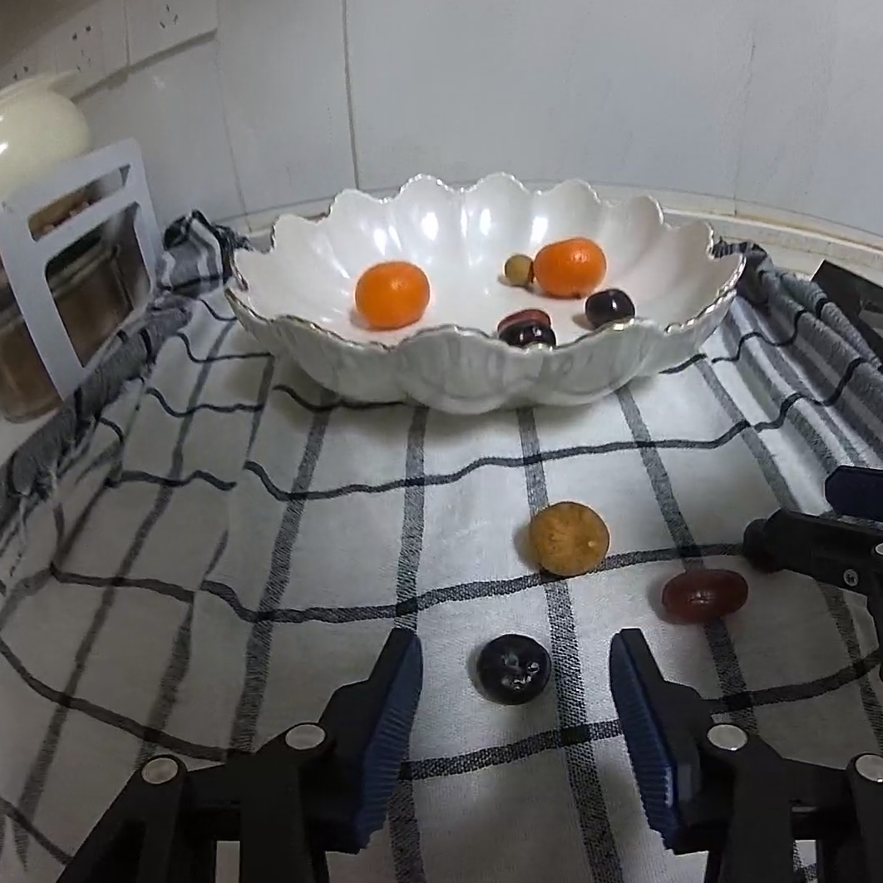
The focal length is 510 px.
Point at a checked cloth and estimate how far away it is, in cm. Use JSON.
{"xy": [187, 527], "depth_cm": 19.3}
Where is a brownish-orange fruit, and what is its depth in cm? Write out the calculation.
Pixel: (568, 538)
Opposite edges: (526, 545), (609, 533)
Apparent size = sqrt((609 - 526)^2 + (545 - 533)^2) = 84 px
Physical size: about 2.9 cm
Depth = focal length * physical size / apparent size = 510 * 2.9 / 84 = 17.6 cm
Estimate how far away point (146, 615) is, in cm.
16.2
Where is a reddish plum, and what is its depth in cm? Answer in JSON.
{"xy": [702, 596], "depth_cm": 16.2}
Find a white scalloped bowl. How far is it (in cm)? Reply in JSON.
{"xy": [372, 365], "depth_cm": 18.2}
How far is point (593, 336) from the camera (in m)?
0.17
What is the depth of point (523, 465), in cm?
22.0
